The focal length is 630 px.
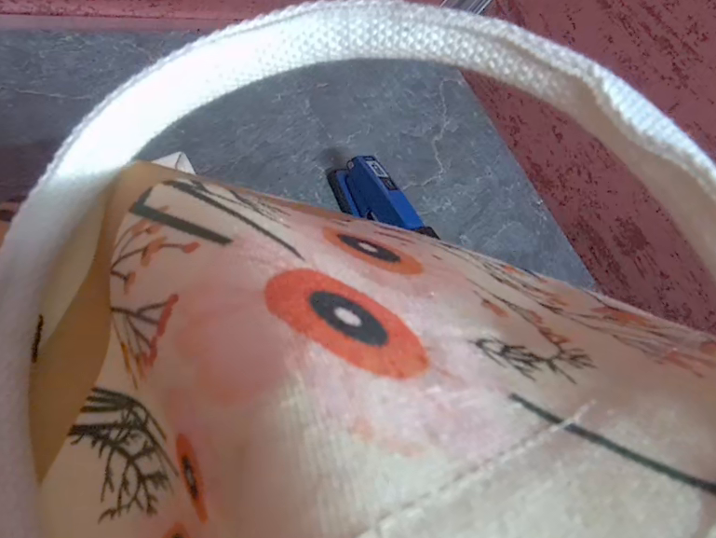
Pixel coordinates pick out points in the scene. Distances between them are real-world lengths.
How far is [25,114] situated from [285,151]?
8.51 inches

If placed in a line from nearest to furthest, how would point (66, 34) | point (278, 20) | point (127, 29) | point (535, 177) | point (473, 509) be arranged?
point (473, 509)
point (278, 20)
point (66, 34)
point (127, 29)
point (535, 177)

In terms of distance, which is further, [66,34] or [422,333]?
[66,34]

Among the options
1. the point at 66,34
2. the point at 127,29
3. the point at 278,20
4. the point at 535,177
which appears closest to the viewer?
the point at 278,20

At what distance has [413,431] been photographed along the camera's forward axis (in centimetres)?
9.4

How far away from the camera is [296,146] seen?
0.55 m

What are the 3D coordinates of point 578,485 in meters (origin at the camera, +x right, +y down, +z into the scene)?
(0.029, 0.028, 0.094)

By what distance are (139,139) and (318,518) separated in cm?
9.9

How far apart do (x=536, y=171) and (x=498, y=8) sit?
0.20 meters

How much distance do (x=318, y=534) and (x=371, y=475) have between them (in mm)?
11

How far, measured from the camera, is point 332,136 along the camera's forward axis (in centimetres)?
58.8

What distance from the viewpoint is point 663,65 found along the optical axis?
0.73 m

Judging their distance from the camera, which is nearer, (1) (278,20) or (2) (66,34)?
(1) (278,20)

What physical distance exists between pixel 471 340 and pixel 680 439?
3.3cm

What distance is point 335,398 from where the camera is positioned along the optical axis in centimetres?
9.6

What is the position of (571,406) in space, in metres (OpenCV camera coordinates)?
(0.032, 0.020, 0.107)

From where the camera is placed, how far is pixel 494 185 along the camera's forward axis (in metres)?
0.73

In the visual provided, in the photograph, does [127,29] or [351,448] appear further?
[127,29]

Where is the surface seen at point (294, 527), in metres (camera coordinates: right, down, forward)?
(-0.009, 0.031, 0.082)

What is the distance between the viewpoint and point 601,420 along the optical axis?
0.11 m

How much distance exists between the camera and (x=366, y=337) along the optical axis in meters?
0.11

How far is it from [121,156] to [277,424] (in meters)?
0.08

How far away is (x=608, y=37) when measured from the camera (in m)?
0.76
